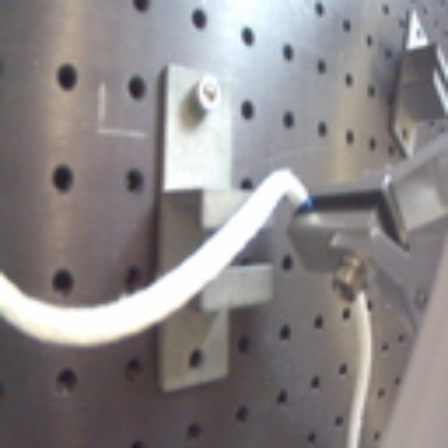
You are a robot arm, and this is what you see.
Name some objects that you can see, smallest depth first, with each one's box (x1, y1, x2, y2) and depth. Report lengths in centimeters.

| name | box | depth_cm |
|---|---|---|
| grey metal bracket | [158, 66, 273, 392] | 10.6 |
| silver screw | [196, 74, 220, 112] | 13.0 |
| grey metal bracket | [392, 10, 448, 158] | 21.7 |

